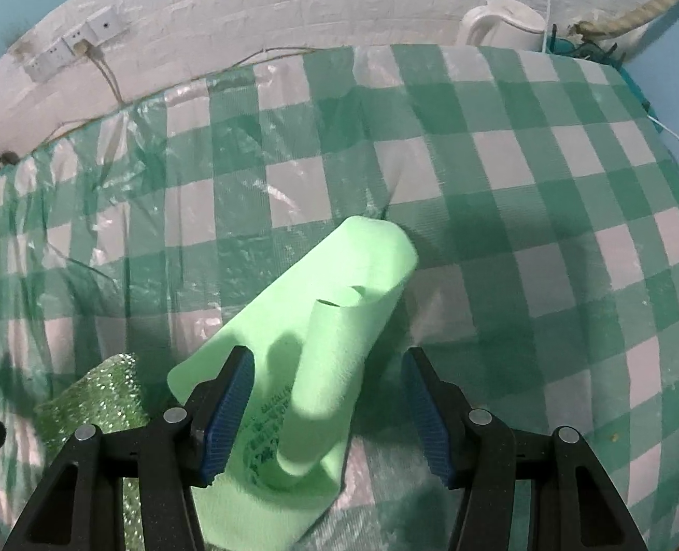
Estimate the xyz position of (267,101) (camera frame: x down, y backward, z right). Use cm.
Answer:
(-9.7, -15.7, -3.9)

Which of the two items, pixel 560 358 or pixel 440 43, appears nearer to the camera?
pixel 560 358

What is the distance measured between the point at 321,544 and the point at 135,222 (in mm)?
195

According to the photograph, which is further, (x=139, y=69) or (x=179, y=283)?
(x=139, y=69)

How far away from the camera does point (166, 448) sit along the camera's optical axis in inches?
2.33

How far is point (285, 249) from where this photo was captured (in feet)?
0.490

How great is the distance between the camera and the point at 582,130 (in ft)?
0.483

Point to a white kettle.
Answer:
(505, 24)

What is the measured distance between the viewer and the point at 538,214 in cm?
14.4

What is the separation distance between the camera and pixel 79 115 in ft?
1.998

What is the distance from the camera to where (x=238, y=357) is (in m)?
0.103

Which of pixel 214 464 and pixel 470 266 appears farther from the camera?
pixel 470 266

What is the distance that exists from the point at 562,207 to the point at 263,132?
0.556ft

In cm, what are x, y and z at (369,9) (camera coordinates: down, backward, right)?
(-56.6, -50.4, 7.1)

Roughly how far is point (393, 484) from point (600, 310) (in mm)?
137

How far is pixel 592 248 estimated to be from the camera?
13.6 centimetres

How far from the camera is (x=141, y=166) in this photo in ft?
0.516

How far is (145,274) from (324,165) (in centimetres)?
11.0

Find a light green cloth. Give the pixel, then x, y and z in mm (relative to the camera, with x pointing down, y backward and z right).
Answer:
[320,332], at (16, -88, -5)
